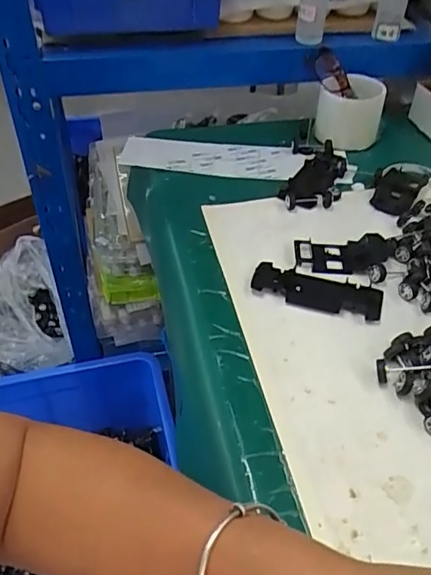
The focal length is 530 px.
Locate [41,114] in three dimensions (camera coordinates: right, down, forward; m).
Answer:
(-0.230, -0.229, 0.707)

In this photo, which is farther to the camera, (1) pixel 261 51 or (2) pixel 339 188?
(1) pixel 261 51

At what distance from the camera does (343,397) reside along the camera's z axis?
0.43 m

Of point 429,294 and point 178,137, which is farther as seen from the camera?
point 178,137

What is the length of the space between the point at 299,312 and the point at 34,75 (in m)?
0.48

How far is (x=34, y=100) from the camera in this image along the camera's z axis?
69.9 centimetres

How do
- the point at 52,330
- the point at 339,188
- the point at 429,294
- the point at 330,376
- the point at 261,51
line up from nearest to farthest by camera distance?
the point at 330,376 < the point at 429,294 < the point at 339,188 < the point at 261,51 < the point at 52,330

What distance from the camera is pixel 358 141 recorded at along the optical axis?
715 millimetres

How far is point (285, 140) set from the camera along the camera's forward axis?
728 mm

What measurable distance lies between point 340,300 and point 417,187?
0.746 feet

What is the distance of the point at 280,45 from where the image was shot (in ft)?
2.38

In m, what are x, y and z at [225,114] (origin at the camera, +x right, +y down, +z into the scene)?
(0.020, -0.335, 1.023)

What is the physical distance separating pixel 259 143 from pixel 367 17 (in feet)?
1.01

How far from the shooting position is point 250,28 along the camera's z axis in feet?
2.45

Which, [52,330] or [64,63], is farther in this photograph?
[52,330]

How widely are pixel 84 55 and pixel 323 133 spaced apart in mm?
322

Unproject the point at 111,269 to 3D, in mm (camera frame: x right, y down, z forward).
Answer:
(-183, -32, 938)

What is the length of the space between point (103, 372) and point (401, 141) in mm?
667

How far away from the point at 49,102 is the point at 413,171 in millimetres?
473

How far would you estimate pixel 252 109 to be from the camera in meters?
1.02

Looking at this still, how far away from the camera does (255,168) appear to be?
684 millimetres

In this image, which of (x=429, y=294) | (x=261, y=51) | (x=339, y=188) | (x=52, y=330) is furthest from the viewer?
(x=52, y=330)

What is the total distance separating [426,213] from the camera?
596 millimetres
